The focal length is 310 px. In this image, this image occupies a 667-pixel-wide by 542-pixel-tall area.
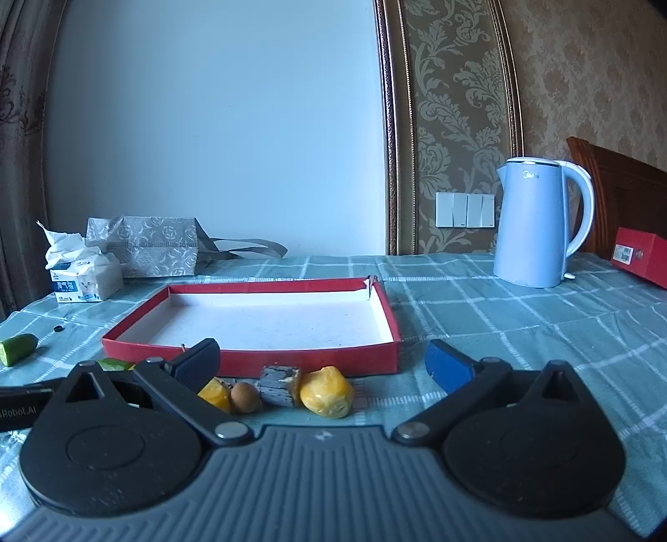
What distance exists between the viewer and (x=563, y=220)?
0.440 metres

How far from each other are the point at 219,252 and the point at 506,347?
2.077 ft

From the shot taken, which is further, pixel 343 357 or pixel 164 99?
pixel 164 99

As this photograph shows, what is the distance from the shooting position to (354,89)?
75.7cm

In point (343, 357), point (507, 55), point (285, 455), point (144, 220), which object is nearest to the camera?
point (285, 455)

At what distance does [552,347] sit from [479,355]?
0.100 m

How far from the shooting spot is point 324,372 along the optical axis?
9.67 inches

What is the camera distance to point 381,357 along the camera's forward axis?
0.274m

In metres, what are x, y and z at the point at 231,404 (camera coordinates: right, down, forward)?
(-0.072, 0.111, 0.224)

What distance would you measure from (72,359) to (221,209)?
2.118 ft

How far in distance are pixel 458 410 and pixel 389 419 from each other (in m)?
0.182

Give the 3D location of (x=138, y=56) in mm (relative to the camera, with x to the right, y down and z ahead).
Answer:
(-620, -708, 733)

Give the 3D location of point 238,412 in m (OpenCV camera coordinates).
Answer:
(-0.068, 0.121, 0.228)

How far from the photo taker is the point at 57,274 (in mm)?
436

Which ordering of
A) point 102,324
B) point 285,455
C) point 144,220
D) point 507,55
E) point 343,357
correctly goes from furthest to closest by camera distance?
point 507,55
point 144,220
point 102,324
point 343,357
point 285,455

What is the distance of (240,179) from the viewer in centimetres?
83.9

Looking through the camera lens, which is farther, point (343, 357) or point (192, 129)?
point (192, 129)

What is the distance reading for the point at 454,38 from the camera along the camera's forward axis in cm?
63.2

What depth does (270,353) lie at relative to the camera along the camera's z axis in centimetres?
26.9

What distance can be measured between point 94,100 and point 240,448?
1.240 metres

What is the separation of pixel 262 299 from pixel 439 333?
251mm

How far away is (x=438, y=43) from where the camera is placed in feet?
2.099
